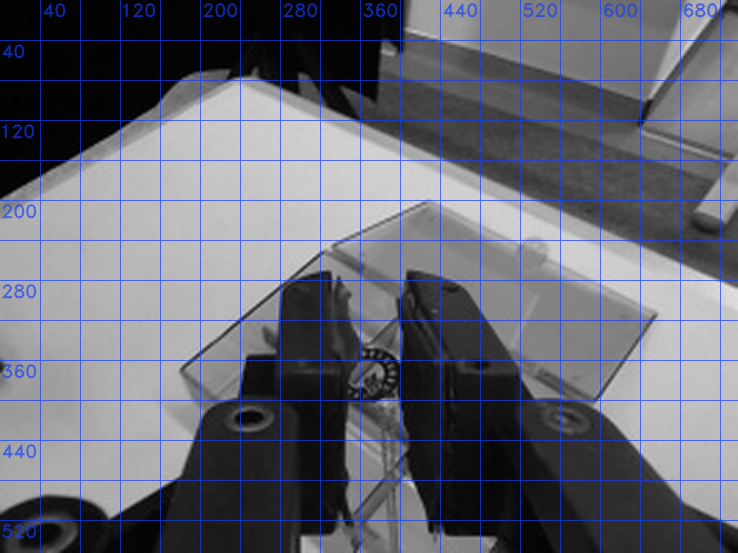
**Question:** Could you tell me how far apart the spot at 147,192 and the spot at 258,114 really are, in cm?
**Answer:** About 14.3 centimeters, straight-line.

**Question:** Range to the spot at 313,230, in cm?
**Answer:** Approximately 46.9 centimeters.

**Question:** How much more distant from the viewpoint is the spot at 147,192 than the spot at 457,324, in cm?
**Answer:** It's 41.2 centimeters farther away.

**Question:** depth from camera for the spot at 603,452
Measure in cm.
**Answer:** Close to 6.6 centimeters.

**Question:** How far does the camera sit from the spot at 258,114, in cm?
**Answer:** The depth is 58.1 centimeters.

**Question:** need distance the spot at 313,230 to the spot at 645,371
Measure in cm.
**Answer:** That's roughly 24.9 centimeters.

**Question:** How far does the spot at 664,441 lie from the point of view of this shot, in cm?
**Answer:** Around 35.2 centimeters.

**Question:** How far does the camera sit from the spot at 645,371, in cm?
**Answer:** 38.4 centimeters or so.

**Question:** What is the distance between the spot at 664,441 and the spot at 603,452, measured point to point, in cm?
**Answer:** Around 32.8 centimeters.

